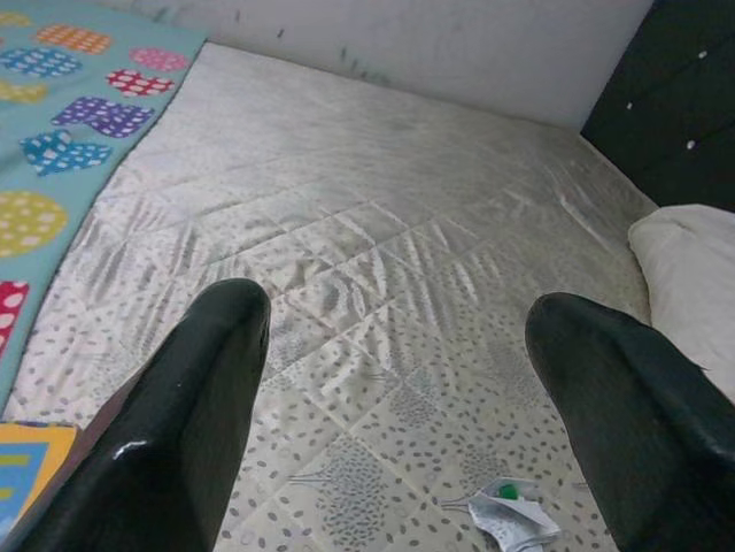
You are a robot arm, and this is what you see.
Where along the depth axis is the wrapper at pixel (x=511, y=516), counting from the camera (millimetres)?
About 442 millimetres.
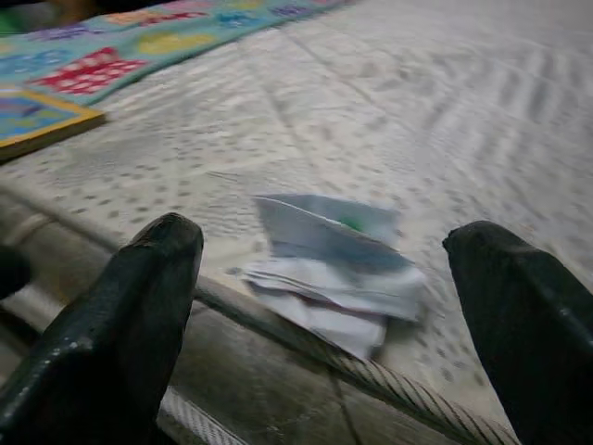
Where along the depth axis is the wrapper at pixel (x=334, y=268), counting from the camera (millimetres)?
About 180 millimetres.
